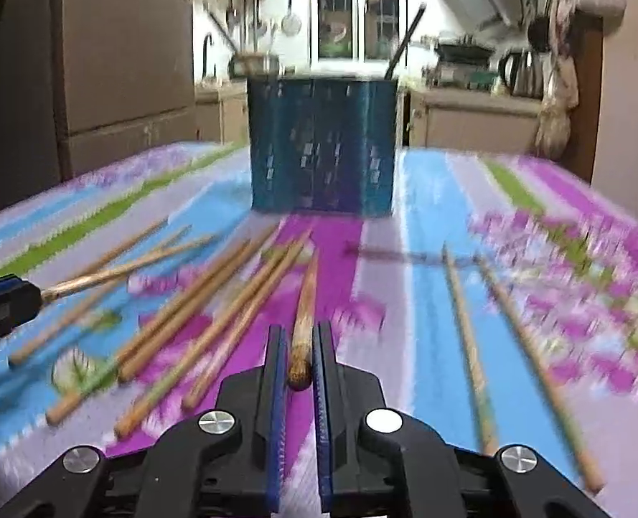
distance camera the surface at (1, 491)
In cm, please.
12.6 cm.
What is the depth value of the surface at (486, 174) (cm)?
61.8 cm.
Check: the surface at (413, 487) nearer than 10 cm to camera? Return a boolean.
True
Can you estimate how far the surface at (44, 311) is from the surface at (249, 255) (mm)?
164 mm.
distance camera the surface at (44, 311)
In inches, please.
10.1 in.
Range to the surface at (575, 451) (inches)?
5.9 in.
